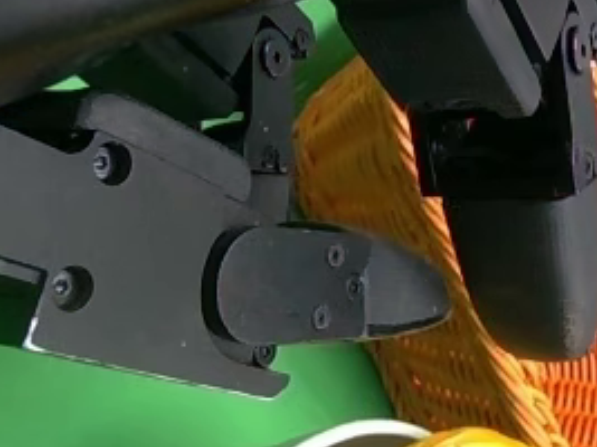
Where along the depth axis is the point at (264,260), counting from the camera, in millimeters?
About 106 millimeters

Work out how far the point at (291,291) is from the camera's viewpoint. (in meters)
About 0.111 meters

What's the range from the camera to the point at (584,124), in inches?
About 5.3 inches

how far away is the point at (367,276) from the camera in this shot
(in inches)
About 4.8 inches

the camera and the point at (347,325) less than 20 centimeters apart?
Yes

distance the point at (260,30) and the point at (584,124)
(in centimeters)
About 5.3 centimeters

